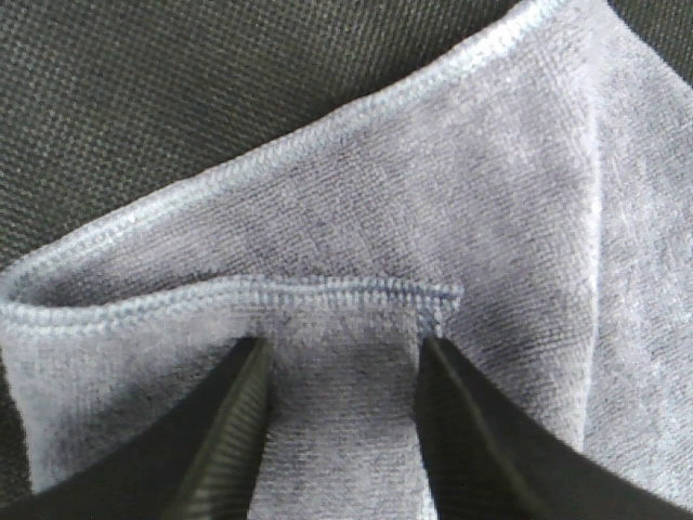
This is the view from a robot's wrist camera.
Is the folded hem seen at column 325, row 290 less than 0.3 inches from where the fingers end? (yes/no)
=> no
